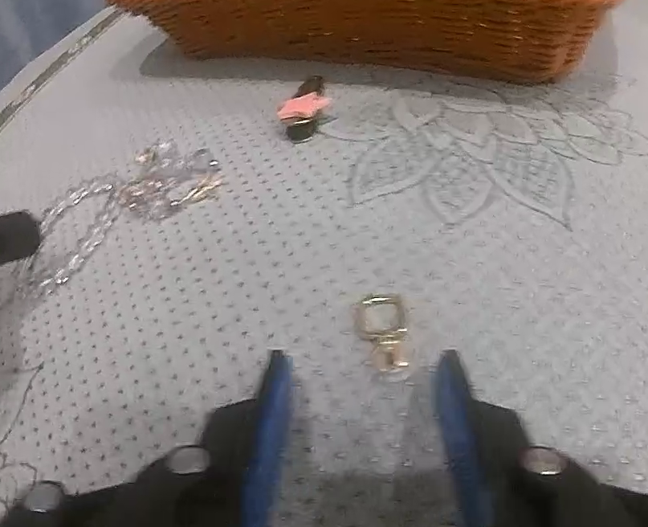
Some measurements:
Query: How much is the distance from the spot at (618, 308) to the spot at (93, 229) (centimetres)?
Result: Just about 21.1 cm.
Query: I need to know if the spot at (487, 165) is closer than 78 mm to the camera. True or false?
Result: False
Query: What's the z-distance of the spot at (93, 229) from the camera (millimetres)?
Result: Maybe 207 mm.
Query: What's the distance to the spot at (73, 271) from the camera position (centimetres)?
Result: Estimated at 19.2 cm.
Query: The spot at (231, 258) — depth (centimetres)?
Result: The camera is 17.6 cm from the spot at (231, 258).
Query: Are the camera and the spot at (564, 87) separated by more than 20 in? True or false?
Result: False
